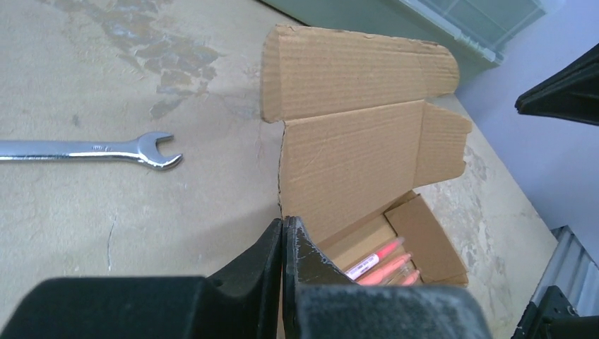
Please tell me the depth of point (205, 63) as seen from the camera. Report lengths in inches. Somewhere near 12.4 inches.
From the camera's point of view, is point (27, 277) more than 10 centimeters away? Yes
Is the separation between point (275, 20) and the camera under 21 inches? Yes
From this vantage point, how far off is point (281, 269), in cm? Around 11.4 centimeters.
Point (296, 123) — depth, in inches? Looks like 6.8 inches.
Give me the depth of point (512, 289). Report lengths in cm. 40.9 centimeters, roughly.
